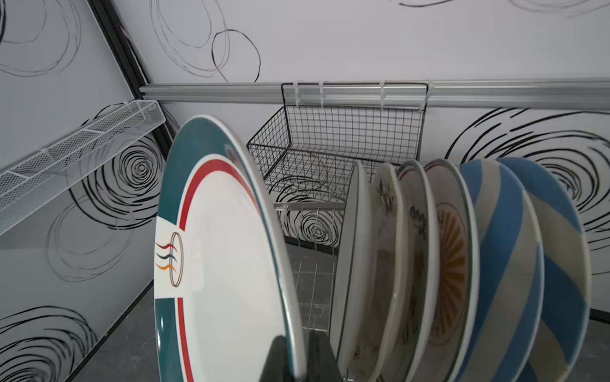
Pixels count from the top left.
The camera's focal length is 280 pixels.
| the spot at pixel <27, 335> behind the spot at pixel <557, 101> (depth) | 17 cm. |
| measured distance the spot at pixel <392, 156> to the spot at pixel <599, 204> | 34 cm. |
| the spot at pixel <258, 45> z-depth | 55 cm. |
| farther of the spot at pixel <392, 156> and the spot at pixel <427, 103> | The spot at pixel <392, 156>. |
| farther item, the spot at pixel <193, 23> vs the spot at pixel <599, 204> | The spot at pixel <193, 23>. |
